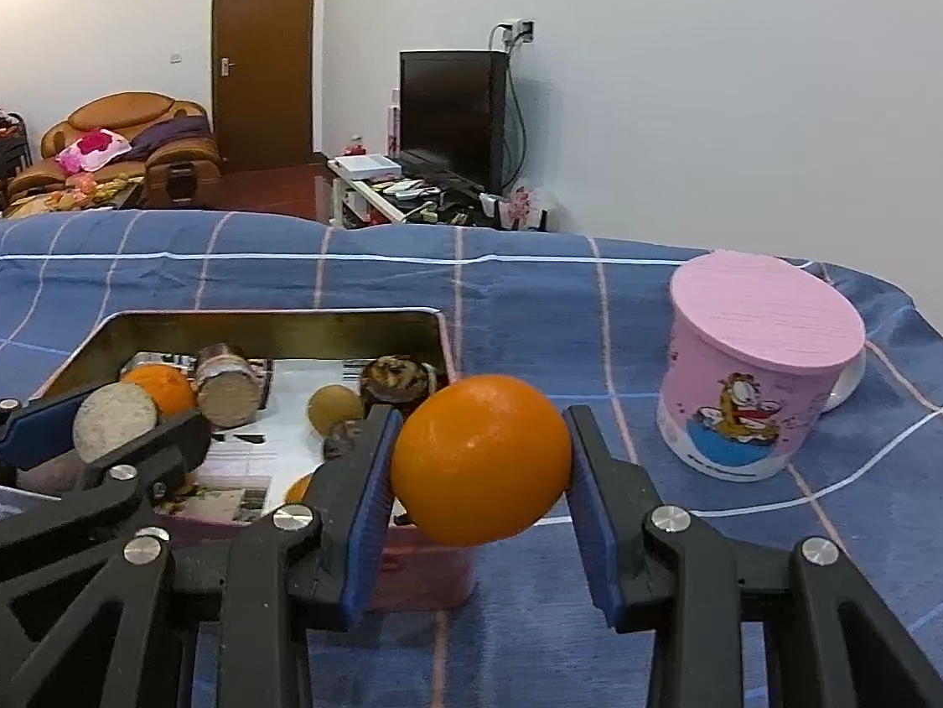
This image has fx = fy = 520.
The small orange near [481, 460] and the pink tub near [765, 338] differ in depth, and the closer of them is the small orange.
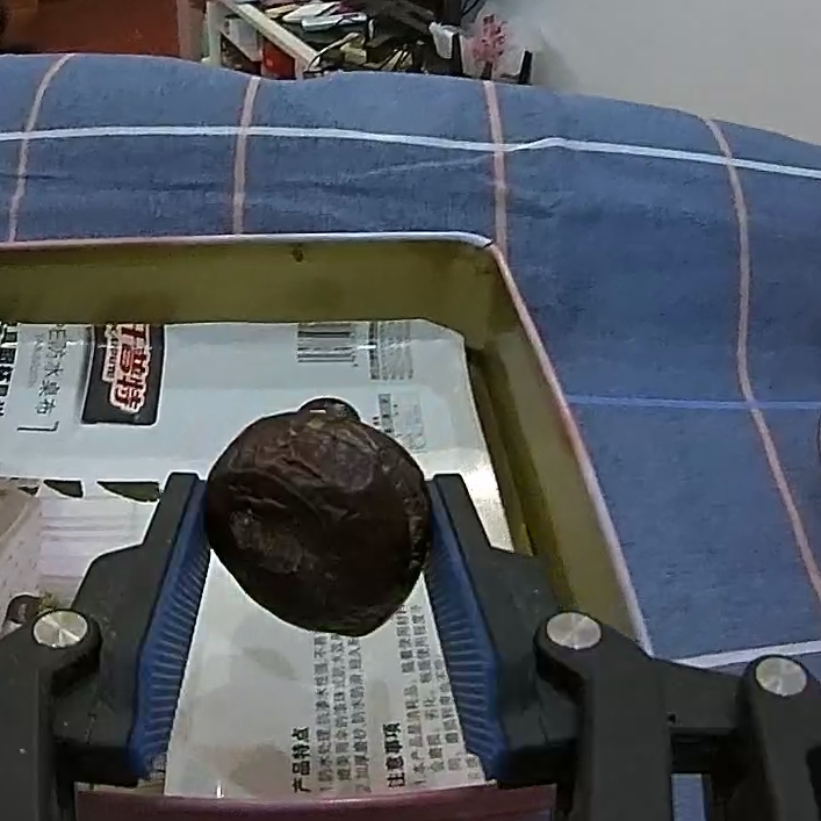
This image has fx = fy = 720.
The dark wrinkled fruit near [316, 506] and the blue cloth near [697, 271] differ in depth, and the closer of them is the dark wrinkled fruit.
